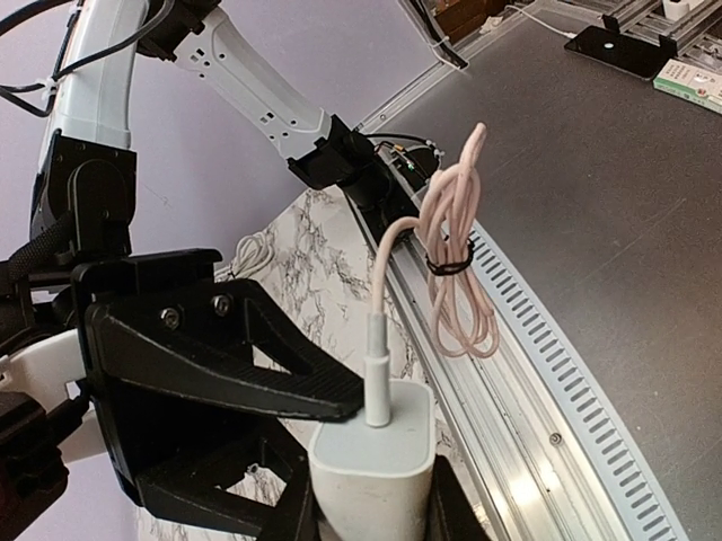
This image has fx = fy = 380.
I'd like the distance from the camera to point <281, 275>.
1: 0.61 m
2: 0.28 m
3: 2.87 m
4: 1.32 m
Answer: 1
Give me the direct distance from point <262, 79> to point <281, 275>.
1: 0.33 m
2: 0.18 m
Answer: 1
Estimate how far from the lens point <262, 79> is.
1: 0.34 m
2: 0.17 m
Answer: 1
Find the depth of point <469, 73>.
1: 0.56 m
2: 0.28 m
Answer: 1
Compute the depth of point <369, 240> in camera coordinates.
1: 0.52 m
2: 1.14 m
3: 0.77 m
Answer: 1
